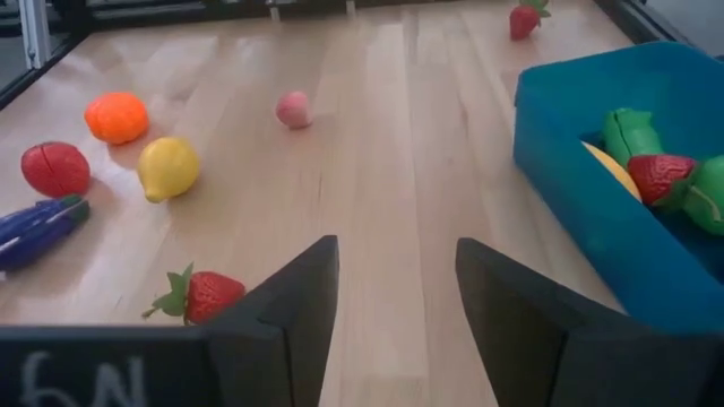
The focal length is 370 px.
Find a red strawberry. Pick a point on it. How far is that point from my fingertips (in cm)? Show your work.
Where the fingertips would meet: at (396, 264), depth ≈ 10.9 cm
Red strawberry: at (657, 170), depth ≈ 21.4 cm
Forward = object depth − fingertip depth = 21.4 − 10.9 = 10.5 cm
Right of the fingertips ≈ 16.4 cm
Down from the fingertips ≈ -3.7 cm
Straight-line distance = √(forward² + right² + down²) = √(10.5² + 16.4² + (-3.7)²) = 19.8 cm
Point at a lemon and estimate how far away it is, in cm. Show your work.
Location: (166, 169)
Opposite edges: (140, 176), (196, 157)
Span in the image = √((196 − 140)² + (176 − 157)²) = 59 px
True span ≈ 4.3 cm
Depth = focal length × true span ÷ span in the image = 370 × 4.3 ÷ 59 = 27.0 cm
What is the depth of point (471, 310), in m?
0.095
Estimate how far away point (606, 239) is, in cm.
20.6
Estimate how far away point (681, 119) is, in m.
0.266
